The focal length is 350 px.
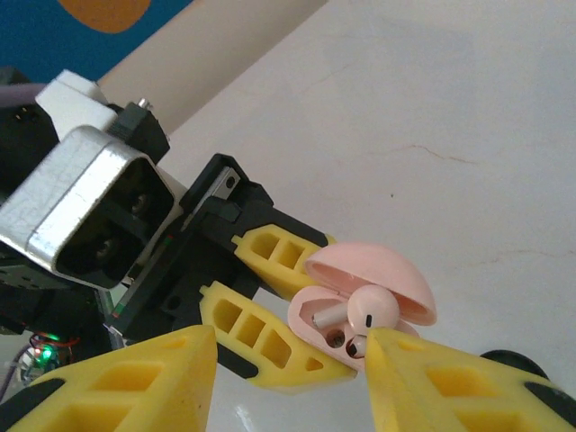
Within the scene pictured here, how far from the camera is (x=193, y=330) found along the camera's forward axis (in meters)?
0.085

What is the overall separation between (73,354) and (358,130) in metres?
0.454

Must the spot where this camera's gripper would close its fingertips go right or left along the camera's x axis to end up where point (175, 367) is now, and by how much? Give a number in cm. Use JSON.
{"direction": "left", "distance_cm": 2.3}

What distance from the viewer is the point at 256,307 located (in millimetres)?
138

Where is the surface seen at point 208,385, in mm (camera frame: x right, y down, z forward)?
(-19, 43, 87)

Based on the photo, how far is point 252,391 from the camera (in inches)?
12.72

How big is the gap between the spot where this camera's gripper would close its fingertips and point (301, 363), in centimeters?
3.8

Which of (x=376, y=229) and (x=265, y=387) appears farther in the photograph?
(x=376, y=229)

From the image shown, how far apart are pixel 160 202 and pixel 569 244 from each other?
310 millimetres

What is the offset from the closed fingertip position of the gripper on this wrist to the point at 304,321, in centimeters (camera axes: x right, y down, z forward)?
(0.5, 0.4, 3.3)

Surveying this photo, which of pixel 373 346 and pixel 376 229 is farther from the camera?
pixel 376 229

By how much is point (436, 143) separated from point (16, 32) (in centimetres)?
61.8

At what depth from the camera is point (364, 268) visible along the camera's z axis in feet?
0.374

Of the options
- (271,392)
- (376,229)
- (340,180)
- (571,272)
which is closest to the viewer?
(571,272)

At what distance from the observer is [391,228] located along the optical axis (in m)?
0.353

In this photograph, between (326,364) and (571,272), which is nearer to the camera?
(326,364)

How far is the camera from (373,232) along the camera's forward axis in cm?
35.9

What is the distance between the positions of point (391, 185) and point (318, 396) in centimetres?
22.1

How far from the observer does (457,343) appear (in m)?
0.273

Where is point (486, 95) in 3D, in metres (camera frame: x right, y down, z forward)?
(0.226, -0.133, 0.392)

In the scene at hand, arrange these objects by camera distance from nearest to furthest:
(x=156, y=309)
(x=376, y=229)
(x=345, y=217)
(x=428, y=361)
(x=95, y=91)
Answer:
(x=428, y=361), (x=95, y=91), (x=156, y=309), (x=376, y=229), (x=345, y=217)

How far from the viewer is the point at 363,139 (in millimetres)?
438

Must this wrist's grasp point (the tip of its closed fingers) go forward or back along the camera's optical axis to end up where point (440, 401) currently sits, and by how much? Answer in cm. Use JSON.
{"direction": "back", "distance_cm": 3.6}

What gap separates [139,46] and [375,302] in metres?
0.671

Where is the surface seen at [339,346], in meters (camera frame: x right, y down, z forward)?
(0.019, 0.045, 0.120)

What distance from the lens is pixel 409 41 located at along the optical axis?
50.5 centimetres

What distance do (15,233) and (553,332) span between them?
1.042 ft
